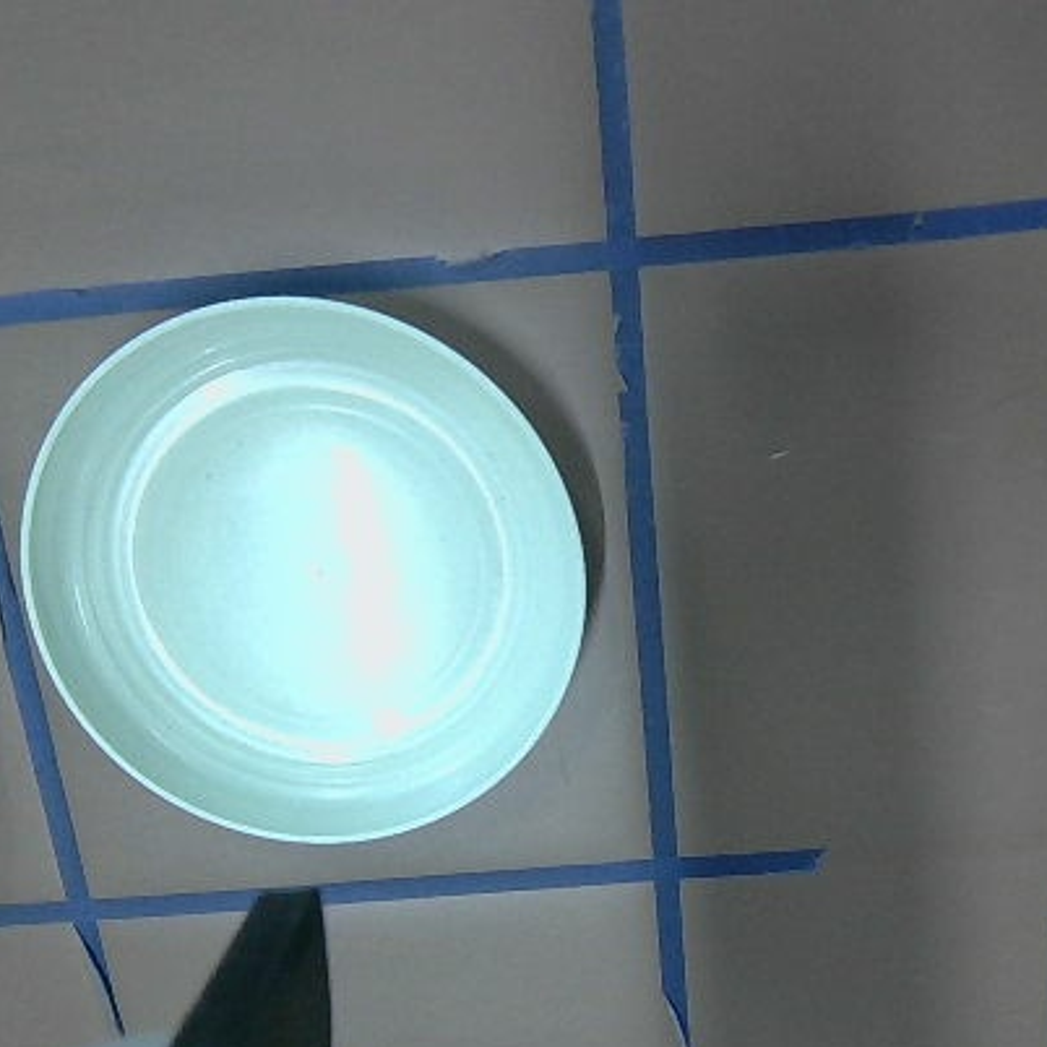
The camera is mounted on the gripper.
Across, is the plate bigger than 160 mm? Yep.
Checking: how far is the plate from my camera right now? 444 mm.
